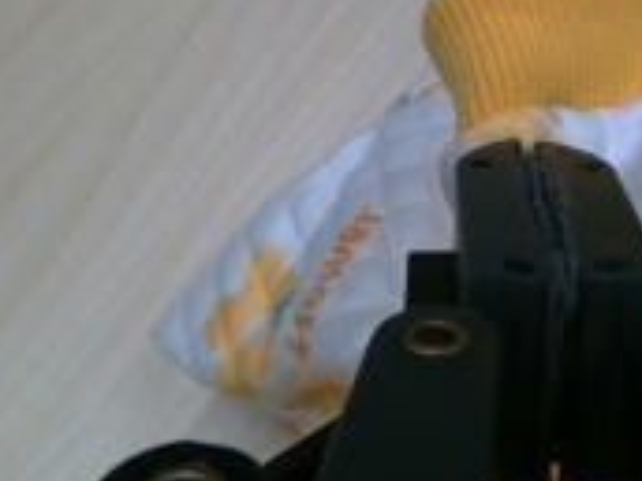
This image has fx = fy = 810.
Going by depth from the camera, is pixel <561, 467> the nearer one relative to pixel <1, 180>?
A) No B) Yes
B)
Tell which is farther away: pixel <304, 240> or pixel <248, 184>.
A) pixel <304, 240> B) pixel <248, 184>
B)
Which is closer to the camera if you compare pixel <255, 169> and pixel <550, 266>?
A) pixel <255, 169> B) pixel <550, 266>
B)
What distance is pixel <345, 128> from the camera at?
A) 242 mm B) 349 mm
A)
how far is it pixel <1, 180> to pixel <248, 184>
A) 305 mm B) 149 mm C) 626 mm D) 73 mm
D)
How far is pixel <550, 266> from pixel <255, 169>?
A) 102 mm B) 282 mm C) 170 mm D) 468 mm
C)
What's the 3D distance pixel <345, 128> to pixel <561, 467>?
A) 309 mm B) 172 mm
B)
